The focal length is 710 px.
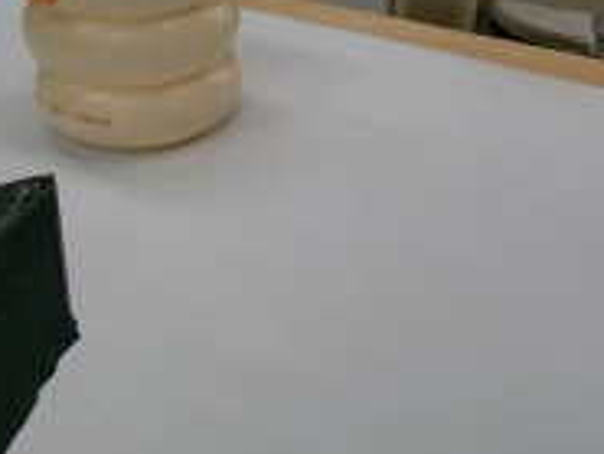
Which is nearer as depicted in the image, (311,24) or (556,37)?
(311,24)

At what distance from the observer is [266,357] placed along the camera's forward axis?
0.23 meters

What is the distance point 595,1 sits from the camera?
135.3cm

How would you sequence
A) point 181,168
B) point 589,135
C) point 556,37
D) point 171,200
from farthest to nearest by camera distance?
point 556,37 → point 589,135 → point 181,168 → point 171,200

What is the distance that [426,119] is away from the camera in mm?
368

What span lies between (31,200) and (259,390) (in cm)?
14.7

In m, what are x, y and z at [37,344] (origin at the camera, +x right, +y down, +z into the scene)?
(-0.032, 0.014, 0.087)

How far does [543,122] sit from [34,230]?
0.33 m

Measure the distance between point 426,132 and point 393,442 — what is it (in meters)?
0.19

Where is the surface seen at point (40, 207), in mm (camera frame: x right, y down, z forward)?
(-32, -2, 87)

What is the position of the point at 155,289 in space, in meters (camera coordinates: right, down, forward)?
(-0.053, 0.022, 0.258)

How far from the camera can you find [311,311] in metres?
0.25

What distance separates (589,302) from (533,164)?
0.315 ft

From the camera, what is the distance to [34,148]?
13.24 inches

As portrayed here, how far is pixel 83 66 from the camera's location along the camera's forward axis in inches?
12.00

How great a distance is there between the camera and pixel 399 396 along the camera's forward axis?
0.720 feet

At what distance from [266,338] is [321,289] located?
3.1 cm

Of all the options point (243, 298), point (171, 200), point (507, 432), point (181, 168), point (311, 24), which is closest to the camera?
point (507, 432)

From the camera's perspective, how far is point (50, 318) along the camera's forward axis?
0.09 meters

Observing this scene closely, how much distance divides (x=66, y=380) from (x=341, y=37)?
311mm

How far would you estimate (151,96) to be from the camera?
12.50 inches

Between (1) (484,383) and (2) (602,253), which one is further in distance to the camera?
(2) (602,253)
